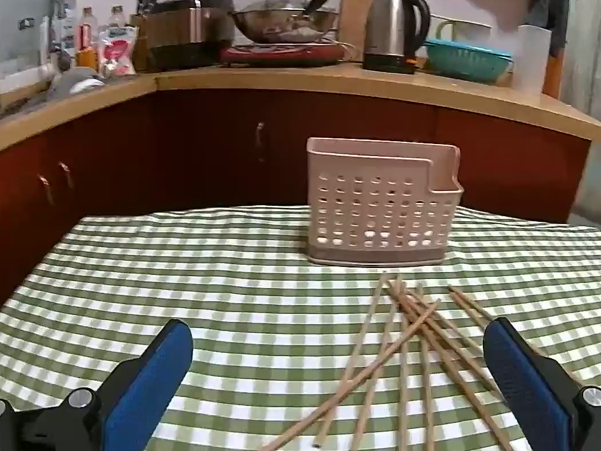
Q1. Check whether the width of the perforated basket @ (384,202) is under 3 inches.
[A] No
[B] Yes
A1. [A]

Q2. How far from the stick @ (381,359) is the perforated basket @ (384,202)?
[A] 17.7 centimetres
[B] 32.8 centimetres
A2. [A]

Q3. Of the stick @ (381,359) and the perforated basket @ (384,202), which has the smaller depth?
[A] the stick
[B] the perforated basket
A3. [A]

